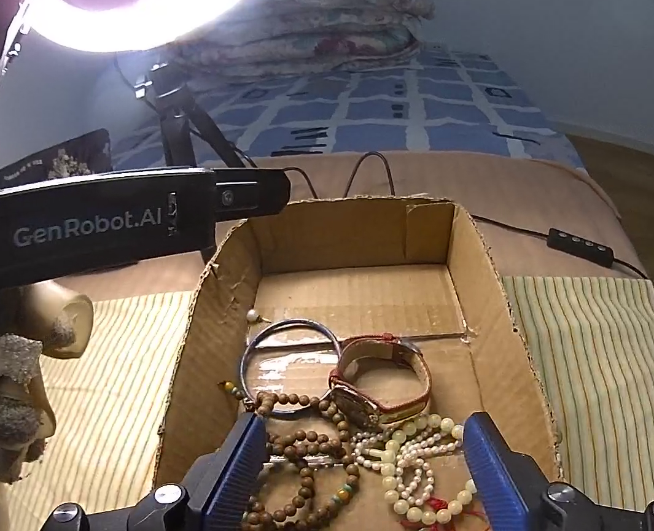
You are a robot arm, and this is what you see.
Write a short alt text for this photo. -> A robot gripper reaches toward an open box holding bracelets, bead strings and a watch.
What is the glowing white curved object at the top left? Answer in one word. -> Light
What's the depth of the spot at pixel (x=239, y=139) in this frame? -> 62.6 cm
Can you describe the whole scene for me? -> An open cardboard box holding jewellery and a watch sits in front of the gripper's two blue fingers, with striped fabric on either side. A black arm with white lettering reaches in from the left, and a bright ring light shines above it. Behind them is a bed with blue patterned bedding and a folded quilt.
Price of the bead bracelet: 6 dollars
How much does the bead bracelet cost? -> The bead bracelet costs 6 dollars.
Does the reddish-brown leather strap at (x=403, y=370) lie beyond 60 cm of the camera? Return a boolean. -> false
